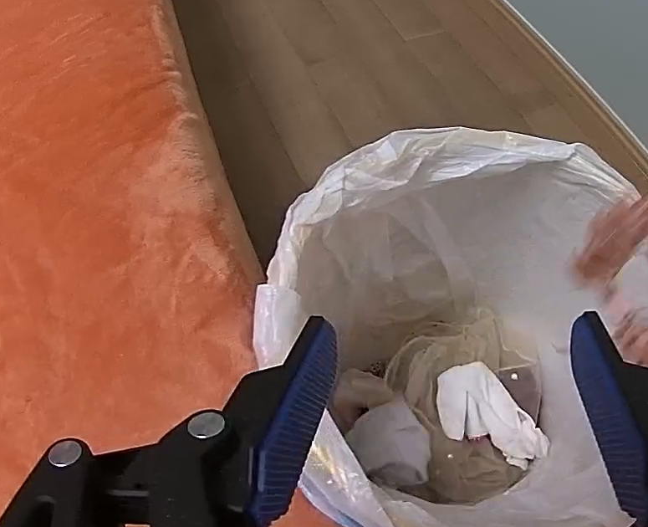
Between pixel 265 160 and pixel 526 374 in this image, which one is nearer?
pixel 526 374

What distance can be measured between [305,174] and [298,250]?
0.675m

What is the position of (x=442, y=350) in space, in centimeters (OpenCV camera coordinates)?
(9.9, 7.5, 42.8)

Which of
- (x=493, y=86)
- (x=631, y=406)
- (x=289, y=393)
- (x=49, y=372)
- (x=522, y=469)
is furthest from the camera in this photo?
(x=493, y=86)

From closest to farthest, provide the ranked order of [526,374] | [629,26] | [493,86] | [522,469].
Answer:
[522,469]
[526,374]
[629,26]
[493,86]

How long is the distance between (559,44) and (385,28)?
40.9 cm

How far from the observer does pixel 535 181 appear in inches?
12.42

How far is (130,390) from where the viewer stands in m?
0.262

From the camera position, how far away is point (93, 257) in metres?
0.297

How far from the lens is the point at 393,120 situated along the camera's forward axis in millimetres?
978

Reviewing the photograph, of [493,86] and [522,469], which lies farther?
[493,86]

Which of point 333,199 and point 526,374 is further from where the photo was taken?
point 526,374

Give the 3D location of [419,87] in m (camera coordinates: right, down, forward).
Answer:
(0.193, -0.369, 1.022)

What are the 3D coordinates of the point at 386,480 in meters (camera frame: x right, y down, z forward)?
(0.040, 0.167, 0.369)

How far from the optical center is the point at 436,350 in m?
0.427

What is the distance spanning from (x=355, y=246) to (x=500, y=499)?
186 mm

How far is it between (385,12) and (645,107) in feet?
2.150

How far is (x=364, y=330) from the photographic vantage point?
1.460ft

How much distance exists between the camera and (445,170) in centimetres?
30.5

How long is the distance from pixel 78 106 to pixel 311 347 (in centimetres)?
33.1

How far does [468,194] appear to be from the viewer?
326 millimetres

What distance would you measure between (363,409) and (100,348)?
0.227m

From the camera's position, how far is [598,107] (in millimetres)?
919
